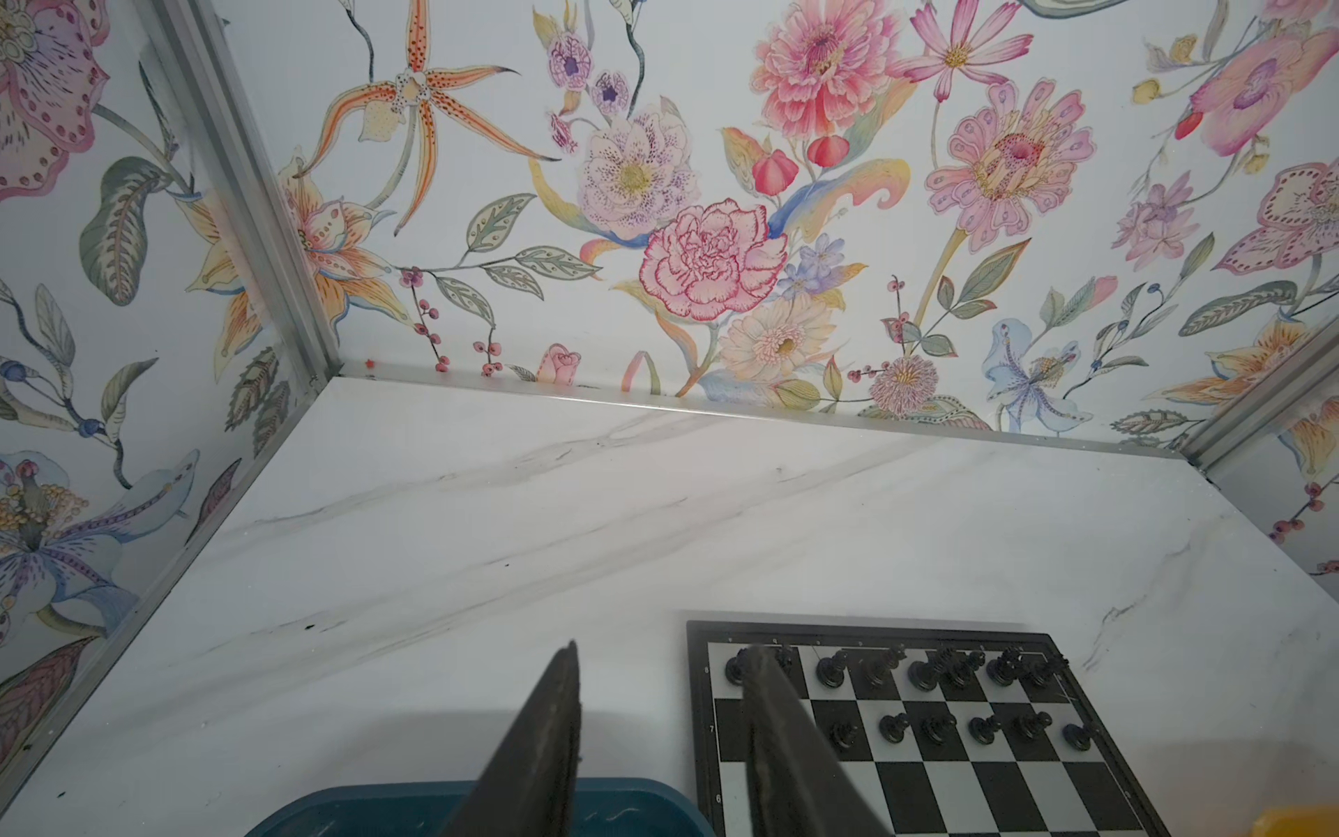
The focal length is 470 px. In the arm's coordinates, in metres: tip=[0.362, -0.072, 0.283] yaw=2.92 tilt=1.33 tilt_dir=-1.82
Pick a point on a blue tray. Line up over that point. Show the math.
Blue tray: at (653, 790)
Where the gripper would land: below the image
Error right in the image ~ 0.026 m
Error up in the image ~ 0.028 m
Image right, in the arm's axes = (cos(yaw), sin(yaw)) = (cos(2.92), sin(2.92)) = (-0.976, 0.220)
Image up, in the arm's axes = (-sin(yaw), cos(yaw)) = (-0.220, -0.976)
Move = error right * image right + error up * image up = 0.026 * (-0.976, 0.220) + 0.028 * (-0.220, -0.976) = (-0.032, -0.022) m
New position = tip + move = (0.362, -0.072) + (-0.032, -0.022) = (0.330, -0.094) m
Distance to move = sqrt((-0.032)**2 + (-0.022)**2) = 0.039 m
Lined up already (within 0.02 m)? 0.039 >= 0.02, so no
